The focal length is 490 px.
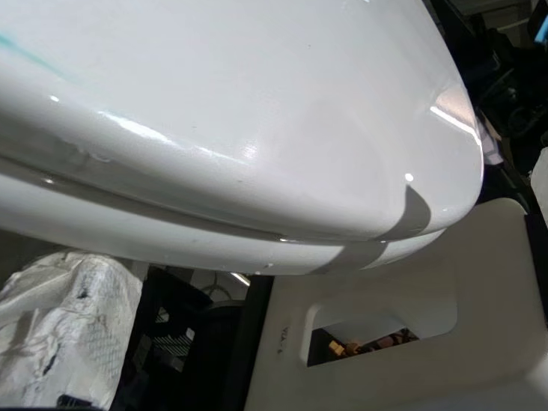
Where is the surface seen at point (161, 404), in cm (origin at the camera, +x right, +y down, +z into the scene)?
(-13.5, 24.1, 59.8)

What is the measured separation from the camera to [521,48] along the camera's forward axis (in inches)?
19.96

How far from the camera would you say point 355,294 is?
413 millimetres

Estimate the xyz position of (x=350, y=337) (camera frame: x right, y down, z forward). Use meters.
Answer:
(0.070, 0.121, 0.444)

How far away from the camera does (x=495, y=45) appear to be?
1.657 ft

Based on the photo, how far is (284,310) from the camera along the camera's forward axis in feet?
1.475

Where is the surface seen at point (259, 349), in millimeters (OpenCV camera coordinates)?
(-13, 129, 438)

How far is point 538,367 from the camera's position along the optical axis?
0.257m

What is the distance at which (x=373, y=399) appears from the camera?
0.326 meters

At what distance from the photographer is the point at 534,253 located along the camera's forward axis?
296mm

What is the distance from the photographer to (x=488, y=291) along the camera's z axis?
306 mm

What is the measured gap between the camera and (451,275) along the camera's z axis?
349 millimetres
